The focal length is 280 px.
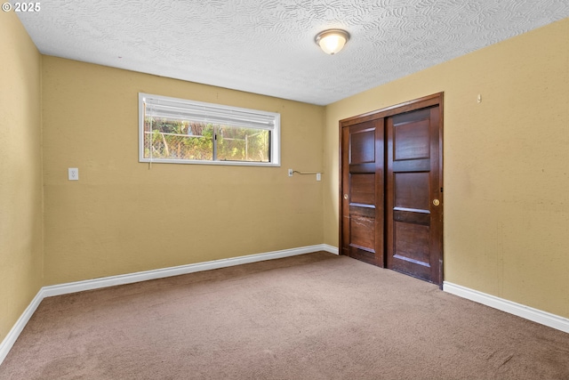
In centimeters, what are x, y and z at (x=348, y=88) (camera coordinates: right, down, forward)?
(86, -136, 381)

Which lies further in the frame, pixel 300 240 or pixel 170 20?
pixel 300 240

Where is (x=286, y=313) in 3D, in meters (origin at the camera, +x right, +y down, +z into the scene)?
(0.02, 1.08, 2.47)

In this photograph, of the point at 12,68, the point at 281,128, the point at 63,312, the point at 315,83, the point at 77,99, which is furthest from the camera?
the point at 281,128

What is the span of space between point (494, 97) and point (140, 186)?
12.2 ft

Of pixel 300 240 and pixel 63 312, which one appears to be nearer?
pixel 63 312

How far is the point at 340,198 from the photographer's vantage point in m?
4.39

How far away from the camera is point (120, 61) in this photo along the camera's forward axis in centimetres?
294

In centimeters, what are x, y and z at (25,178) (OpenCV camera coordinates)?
(-213, -9, 233)

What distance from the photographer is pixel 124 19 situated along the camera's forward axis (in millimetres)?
2189

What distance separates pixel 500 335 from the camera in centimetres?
211

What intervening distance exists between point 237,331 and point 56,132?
263 centimetres

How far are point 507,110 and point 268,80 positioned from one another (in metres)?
2.46

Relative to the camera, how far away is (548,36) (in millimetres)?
2250

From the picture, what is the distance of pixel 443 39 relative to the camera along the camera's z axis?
2496 mm

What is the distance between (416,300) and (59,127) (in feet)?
12.9

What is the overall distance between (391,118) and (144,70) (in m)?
2.99

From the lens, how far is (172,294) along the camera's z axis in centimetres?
288

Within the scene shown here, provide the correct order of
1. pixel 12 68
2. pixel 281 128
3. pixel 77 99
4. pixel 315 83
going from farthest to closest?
pixel 281 128, pixel 315 83, pixel 77 99, pixel 12 68

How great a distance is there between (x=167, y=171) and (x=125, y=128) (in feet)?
2.09

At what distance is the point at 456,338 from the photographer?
81.2 inches

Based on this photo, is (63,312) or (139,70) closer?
(63,312)

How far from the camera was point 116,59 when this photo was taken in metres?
2.88
